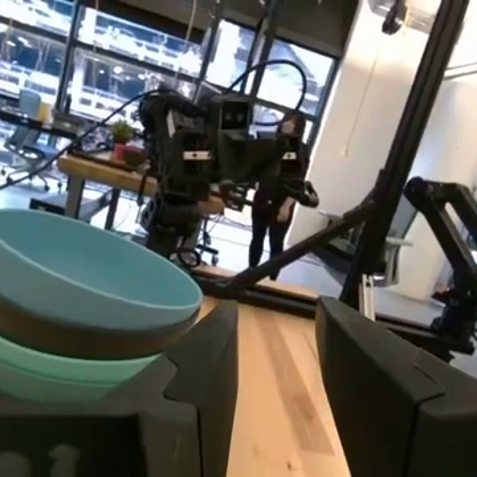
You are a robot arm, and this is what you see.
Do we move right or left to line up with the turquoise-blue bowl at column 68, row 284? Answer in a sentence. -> That's left.
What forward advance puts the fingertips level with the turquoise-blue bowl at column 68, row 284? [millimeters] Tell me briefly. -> Around 103 millimeters forward.
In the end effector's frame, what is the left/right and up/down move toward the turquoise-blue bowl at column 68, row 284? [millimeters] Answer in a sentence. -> You'd move 97 millimeters left and 40 millimeters down.
